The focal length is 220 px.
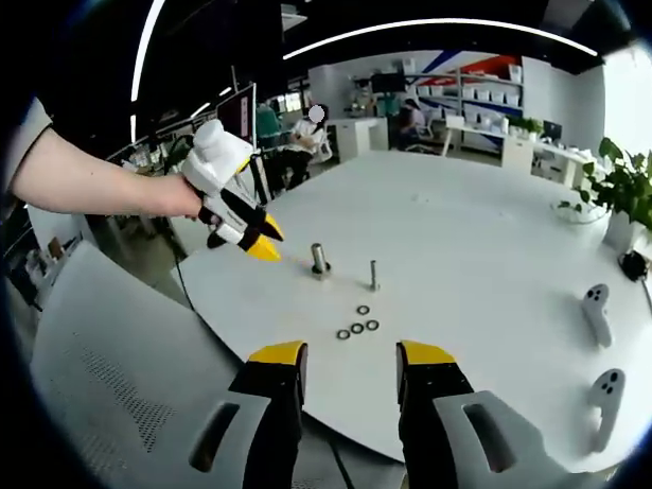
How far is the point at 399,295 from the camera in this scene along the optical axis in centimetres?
33.3

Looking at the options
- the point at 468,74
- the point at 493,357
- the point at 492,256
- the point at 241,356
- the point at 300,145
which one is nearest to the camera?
the point at 493,357

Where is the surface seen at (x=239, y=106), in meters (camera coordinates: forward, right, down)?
(0.679, -0.335, -0.510)

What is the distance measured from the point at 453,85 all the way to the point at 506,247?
545.1 cm

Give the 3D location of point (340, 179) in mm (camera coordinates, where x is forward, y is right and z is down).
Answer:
(825, 54, -245)

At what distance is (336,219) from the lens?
0.571m

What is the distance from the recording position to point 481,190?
0.596 meters

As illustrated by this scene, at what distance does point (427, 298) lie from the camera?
0.315 metres

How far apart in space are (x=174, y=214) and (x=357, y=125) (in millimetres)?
3598

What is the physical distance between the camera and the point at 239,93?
657 millimetres

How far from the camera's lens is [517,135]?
1.928 meters

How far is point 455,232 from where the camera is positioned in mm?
439

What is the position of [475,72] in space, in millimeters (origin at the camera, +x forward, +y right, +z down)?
(3012, 3204, -3857)

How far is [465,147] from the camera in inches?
159.86

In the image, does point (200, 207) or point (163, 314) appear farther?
point (163, 314)

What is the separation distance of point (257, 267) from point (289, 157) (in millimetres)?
2485

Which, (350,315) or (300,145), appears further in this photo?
(300,145)

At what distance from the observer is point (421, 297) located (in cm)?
31.9

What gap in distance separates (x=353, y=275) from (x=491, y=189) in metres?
0.601

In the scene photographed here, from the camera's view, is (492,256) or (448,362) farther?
(492,256)

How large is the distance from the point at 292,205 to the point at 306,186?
0.522 feet

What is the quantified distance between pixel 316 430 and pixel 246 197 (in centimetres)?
31.4

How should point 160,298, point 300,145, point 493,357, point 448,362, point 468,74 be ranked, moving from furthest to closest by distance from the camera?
point 468,74 → point 300,145 → point 160,298 → point 493,357 → point 448,362
